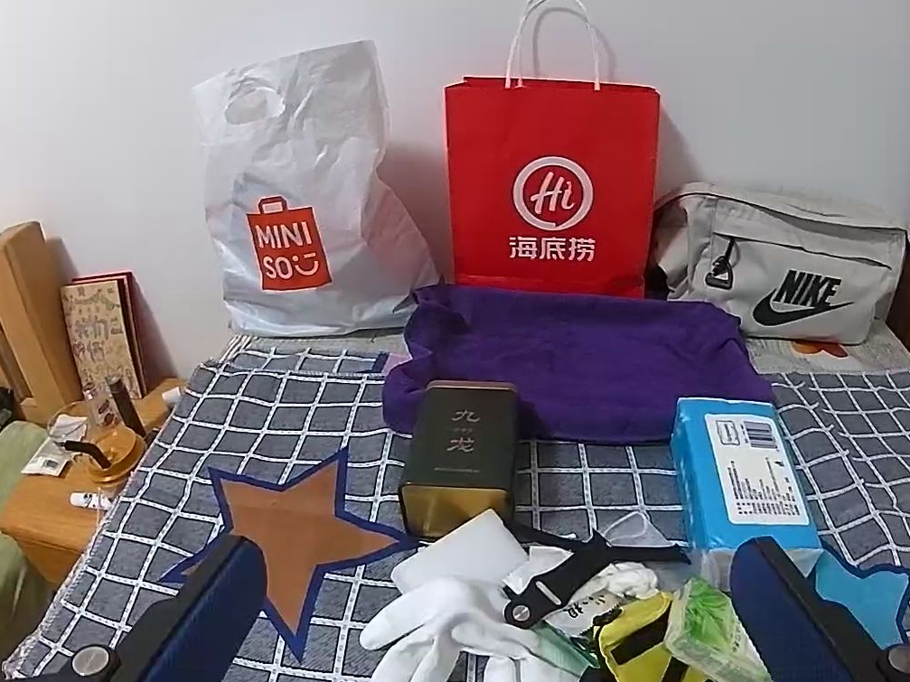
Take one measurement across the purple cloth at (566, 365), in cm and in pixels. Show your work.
Physical size: about 34.7 cm
Endpoints: (412, 357), (761, 377)
Size in pixels = sqrt((761 - 412)^2 + (377 - 357)^2) = 350 px
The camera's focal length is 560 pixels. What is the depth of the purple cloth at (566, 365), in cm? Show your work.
Distance from the camera = focal length * physical size / size in pixels = 560 * 34.7 / 350 = 55.5 cm
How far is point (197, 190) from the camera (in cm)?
68.5
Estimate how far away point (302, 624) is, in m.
0.335
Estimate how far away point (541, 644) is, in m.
0.308
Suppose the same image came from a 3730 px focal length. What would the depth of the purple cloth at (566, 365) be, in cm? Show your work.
Distance from the camera = focal length * physical size / size in pixels = 3730 * 34.7 / 350 = 369.8 cm
